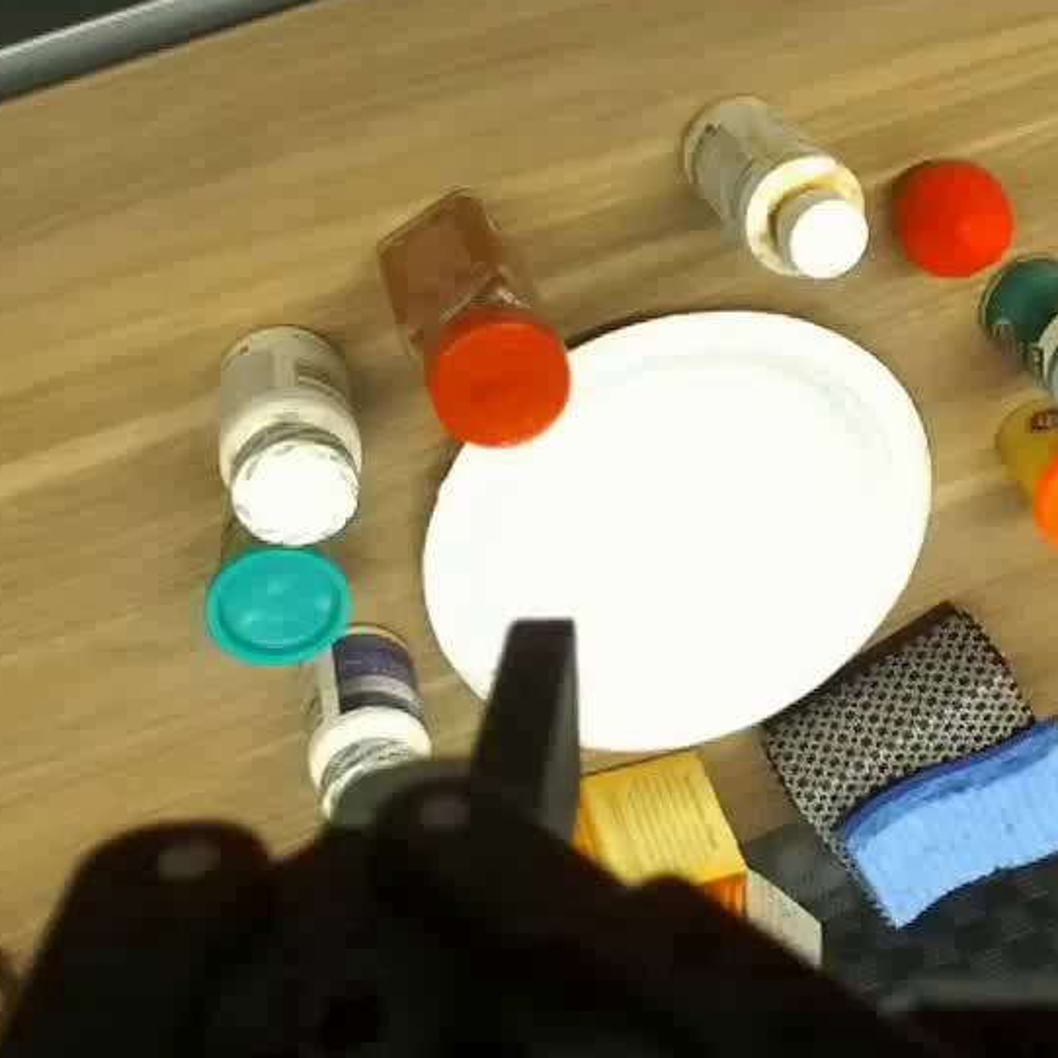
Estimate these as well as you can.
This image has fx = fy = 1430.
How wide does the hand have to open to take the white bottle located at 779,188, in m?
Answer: About 0.038 meters across.
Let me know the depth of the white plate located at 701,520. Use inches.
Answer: Roughly 24.3 inches from the viewpoint.
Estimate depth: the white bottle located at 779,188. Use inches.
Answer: Around 18.3 inches.
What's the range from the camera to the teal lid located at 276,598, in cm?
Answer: The depth is 51.7 centimeters.
